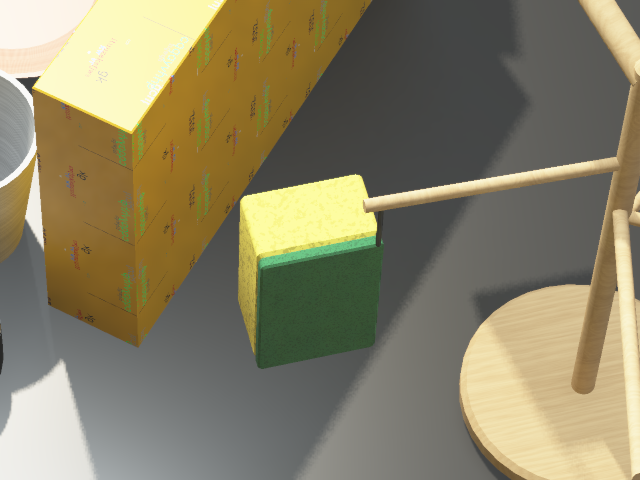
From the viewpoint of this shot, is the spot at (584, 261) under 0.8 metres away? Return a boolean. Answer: false
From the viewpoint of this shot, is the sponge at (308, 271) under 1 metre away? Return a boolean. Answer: false
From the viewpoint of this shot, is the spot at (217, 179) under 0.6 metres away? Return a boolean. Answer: false
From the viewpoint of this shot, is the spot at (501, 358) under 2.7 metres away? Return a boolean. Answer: true
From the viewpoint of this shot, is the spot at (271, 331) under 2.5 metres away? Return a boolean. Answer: true
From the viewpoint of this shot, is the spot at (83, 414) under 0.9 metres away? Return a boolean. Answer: false
